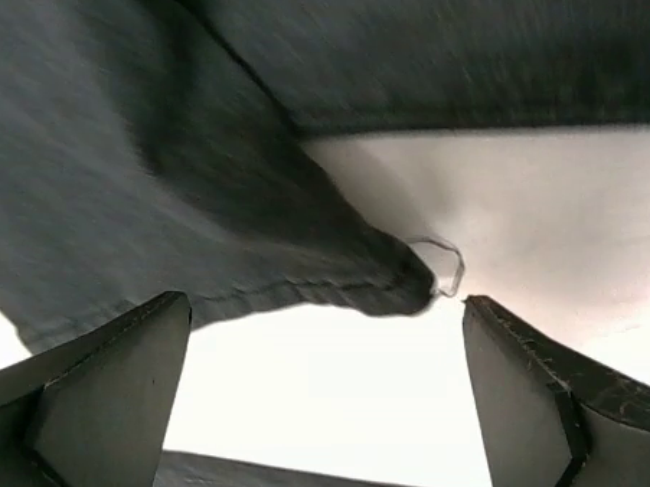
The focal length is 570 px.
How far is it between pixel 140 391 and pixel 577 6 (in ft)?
0.378

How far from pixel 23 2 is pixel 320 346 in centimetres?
14.3

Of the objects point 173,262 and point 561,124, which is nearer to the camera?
point 561,124

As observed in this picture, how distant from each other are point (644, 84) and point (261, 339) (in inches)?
6.38

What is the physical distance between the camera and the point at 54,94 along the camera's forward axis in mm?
169

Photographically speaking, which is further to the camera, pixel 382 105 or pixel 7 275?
pixel 7 275

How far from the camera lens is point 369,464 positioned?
0.850 feet

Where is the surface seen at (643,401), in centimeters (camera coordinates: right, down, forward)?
(4.3, 2.2, 7.5)

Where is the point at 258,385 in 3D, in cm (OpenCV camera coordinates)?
(-2.9, 6.3, 25.1)

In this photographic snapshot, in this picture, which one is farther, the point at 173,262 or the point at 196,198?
the point at 173,262

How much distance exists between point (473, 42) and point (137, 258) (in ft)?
0.482

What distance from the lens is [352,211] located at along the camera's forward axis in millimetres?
157

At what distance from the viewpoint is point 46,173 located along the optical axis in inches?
7.90

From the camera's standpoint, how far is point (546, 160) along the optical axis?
129 mm

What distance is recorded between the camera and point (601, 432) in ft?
0.216

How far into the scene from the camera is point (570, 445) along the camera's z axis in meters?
0.075

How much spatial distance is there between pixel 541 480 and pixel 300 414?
0.581 ft

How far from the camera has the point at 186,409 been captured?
0.300 m

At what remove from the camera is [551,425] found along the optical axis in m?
0.082

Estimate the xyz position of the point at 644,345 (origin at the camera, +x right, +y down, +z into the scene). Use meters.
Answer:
(0.088, 0.028, 0.152)
